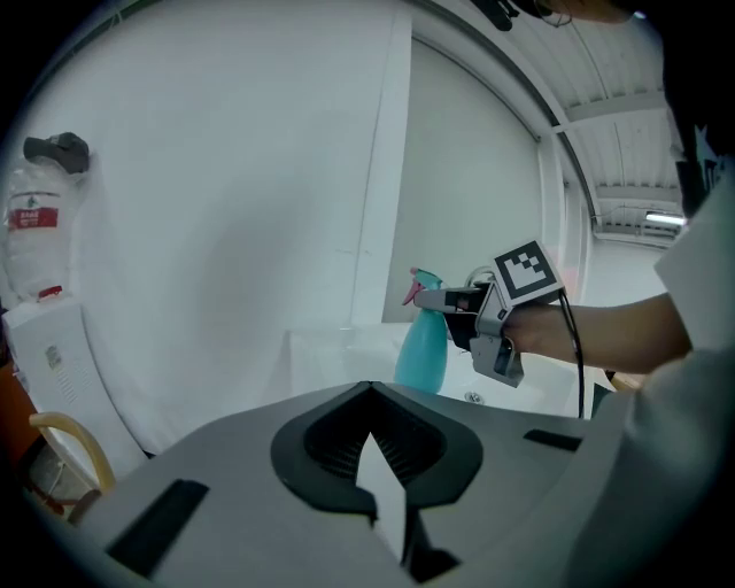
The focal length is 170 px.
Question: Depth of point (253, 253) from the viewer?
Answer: 0.354 metres

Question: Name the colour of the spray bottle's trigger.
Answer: The trigger is pink.

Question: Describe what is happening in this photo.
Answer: A person's arm reaches in from the right, with a gripper device bearing a black-and-white square marker at the hand, holding a spray bottle over a white basin. Pale walls fill the background, and a large plastic container with a dark item on top stands at the left. A grey gripper body with a black opening fills the bottom of the view.

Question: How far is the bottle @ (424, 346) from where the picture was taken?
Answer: 0.253 metres

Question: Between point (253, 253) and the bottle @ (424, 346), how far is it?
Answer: 0.407 metres

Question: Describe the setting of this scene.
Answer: It is an indoor space with plain pale walls, a white basin and a ribbed white ceiling.

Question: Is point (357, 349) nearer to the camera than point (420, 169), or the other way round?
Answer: point (357, 349)

